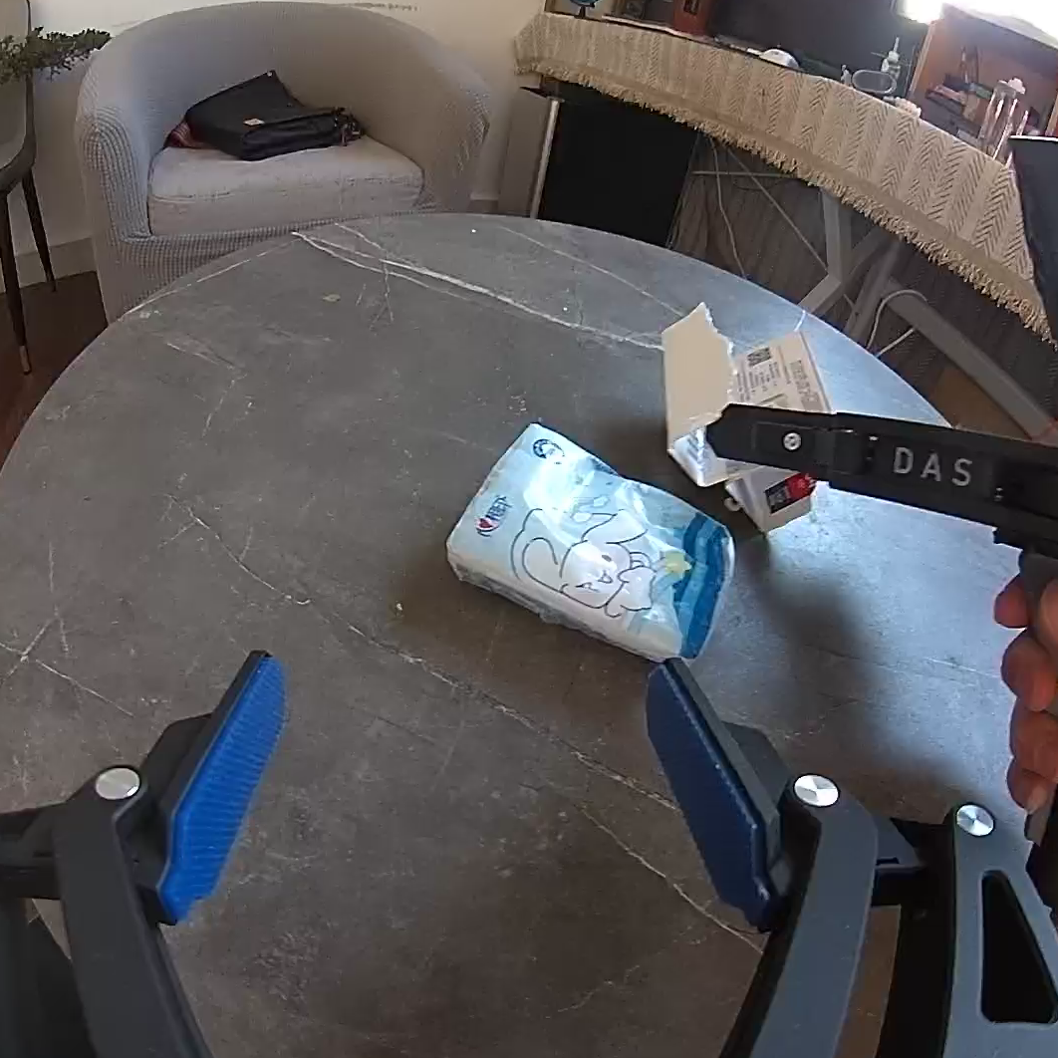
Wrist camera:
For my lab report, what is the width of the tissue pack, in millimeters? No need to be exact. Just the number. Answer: 74
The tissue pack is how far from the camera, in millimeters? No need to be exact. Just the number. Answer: 156
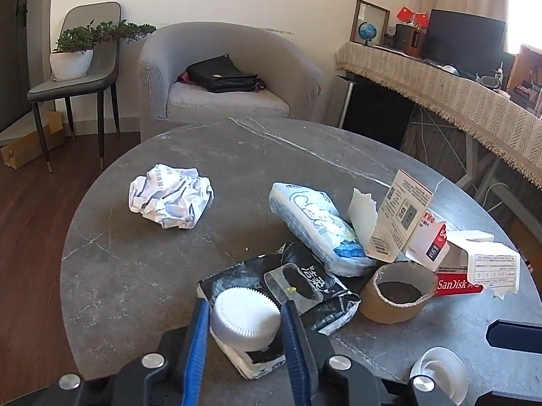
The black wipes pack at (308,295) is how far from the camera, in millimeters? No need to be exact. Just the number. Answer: 140
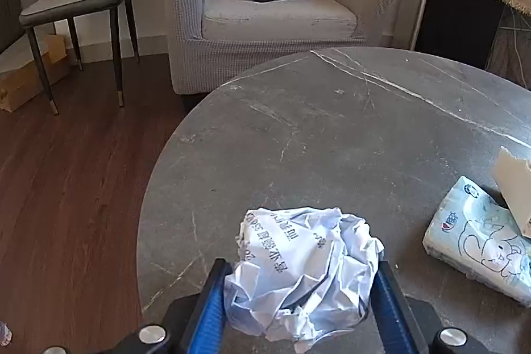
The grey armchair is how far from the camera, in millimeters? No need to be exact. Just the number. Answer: 950
